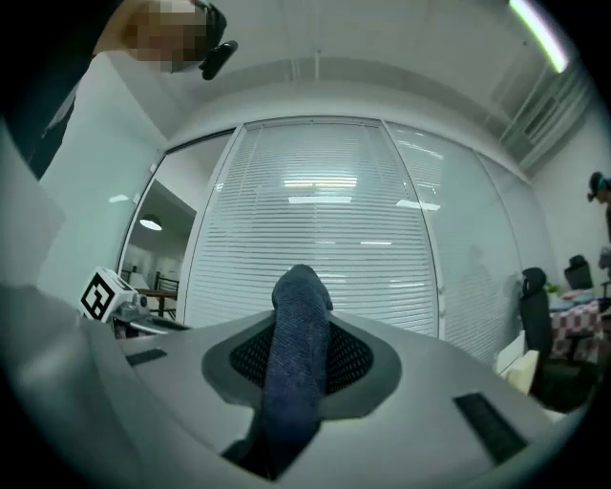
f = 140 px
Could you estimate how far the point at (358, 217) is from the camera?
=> 0.619 m.
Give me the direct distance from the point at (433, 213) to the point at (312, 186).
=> 0.647 m.
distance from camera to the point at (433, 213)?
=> 0.591 m.
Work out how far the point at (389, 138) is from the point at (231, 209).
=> 1.138 m.
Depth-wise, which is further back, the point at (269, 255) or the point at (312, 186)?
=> The point at (312, 186).
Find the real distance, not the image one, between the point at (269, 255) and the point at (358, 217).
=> 0.420 m.
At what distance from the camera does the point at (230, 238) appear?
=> 0.612 m.
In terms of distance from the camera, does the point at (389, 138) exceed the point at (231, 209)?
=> Yes.
